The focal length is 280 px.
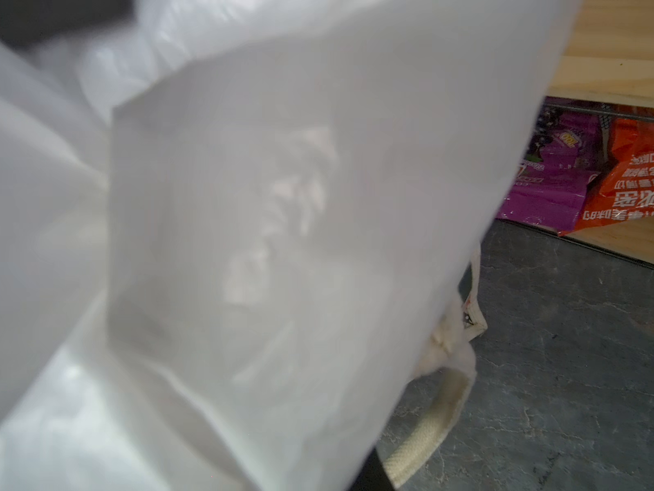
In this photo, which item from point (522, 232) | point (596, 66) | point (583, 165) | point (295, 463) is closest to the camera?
point (295, 463)

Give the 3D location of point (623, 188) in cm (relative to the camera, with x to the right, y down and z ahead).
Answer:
(27.5, -5.0, 24.7)

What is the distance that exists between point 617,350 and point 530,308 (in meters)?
0.072

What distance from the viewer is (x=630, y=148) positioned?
0.237 meters

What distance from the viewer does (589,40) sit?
20.9cm

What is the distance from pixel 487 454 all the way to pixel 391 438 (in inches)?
3.37

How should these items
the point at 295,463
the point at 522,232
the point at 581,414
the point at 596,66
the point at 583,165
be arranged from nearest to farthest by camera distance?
the point at 295,463
the point at 596,66
the point at 581,414
the point at 583,165
the point at 522,232

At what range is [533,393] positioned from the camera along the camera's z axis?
0.261 m

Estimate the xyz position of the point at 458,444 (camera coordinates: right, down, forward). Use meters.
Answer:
(0.124, 0.176, 0.263)

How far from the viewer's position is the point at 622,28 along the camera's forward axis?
8.00 inches

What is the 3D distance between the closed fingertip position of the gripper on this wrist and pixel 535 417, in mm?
267

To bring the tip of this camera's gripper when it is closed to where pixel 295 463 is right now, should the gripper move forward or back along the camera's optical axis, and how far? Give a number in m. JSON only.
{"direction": "back", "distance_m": 0.034}

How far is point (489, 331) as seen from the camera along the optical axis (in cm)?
29.3

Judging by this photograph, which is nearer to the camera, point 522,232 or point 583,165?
point 583,165

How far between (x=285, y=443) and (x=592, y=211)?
1.116 ft

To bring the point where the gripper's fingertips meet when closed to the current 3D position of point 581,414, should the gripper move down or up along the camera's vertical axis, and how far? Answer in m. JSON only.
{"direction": "down", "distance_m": 0.093}

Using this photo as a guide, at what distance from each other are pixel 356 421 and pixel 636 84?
0.274 metres

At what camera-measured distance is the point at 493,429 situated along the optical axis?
25.9 centimetres

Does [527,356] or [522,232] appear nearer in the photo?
[527,356]

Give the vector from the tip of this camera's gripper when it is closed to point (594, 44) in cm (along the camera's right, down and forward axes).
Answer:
(20.8, -19.4, 10.9)

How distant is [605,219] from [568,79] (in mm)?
145

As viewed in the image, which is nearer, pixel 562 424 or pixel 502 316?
pixel 562 424

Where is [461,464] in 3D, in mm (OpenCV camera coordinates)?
(124, 188, 257)

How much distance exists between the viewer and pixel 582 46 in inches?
8.20

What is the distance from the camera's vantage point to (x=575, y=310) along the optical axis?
27.7 centimetres

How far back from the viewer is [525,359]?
0.274 m

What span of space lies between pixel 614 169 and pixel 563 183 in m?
0.043
